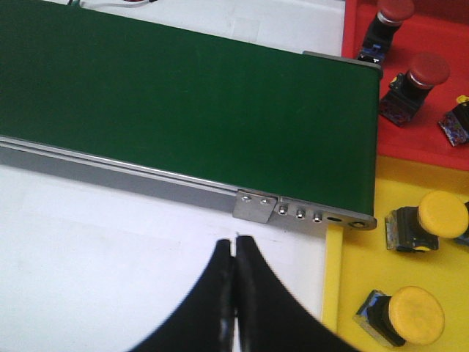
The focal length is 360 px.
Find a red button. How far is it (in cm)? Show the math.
Location: (390, 11)
Edge pixels: (379, 11), (413, 11)
Span in pixels = 413 - 379 = 34 px
Real span ~ 3.4 cm
Depth = focal length * real span / span in pixels = 360 * 3.4 / 34 = 36.0 cm
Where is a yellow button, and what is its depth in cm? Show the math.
Location: (415, 312)
Edge pixels: (398, 334), (434, 297)
Span in pixels = sqrt((434 - 398)**2 + (334 - 297)**2) = 52 px
Real span ~ 3.7 cm
Depth = focal length * real span / span in pixels = 360 * 3.7 / 52 = 25.6 cm
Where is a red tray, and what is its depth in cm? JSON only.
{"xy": [437, 29], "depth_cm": 47.1}
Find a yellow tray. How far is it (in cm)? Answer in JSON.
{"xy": [371, 267], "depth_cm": 33.7}
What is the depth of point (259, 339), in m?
0.064
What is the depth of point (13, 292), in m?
0.311
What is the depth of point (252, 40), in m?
0.444
